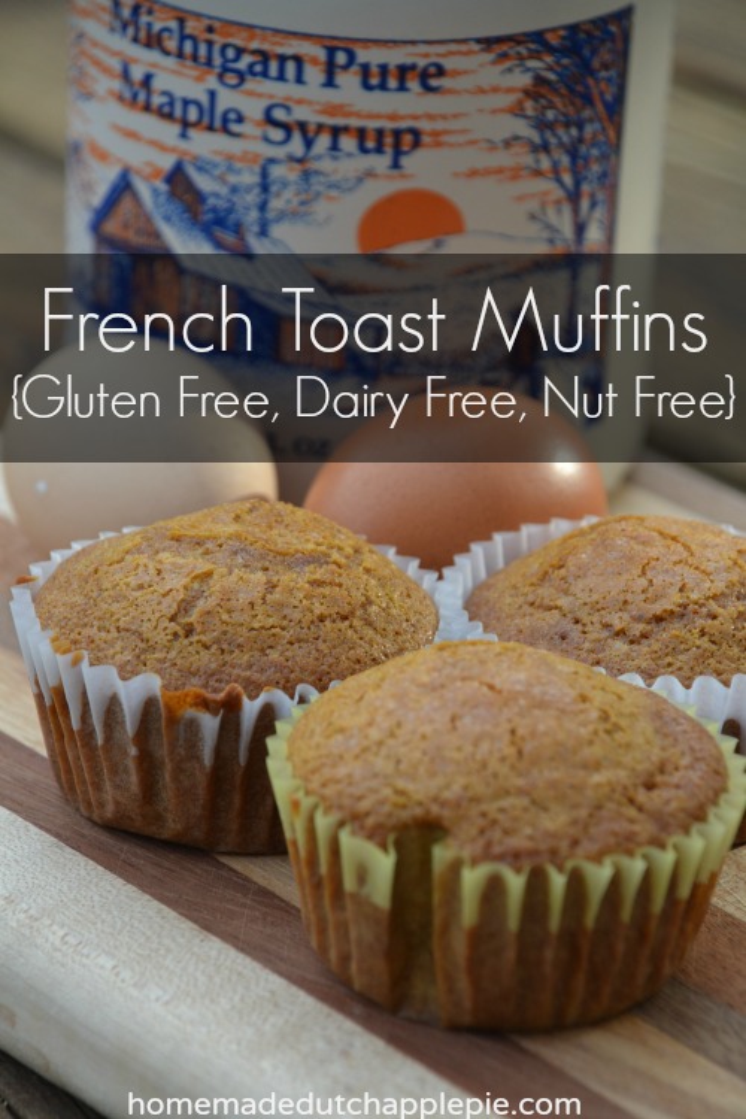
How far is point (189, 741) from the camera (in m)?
0.97
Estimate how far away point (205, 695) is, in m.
0.97
